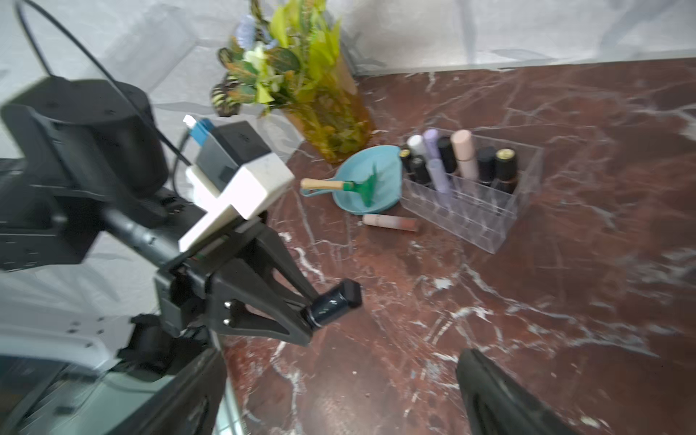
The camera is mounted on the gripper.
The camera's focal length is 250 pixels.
**Would you say the lilac tube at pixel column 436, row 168 sits to the left of the claw?
A. No
B. Yes**
A.

**Which horizontal direction in the frame should the gripper slide to get away from the blue dish at pixel column 380, row 156?
A. right
B. left**
B.

**If a person carried the blue dish at pixel column 380, row 156 to the lilac tube, would they be moving it farther from the camera or closer to the camera?
A. farther
B. closer**
B.

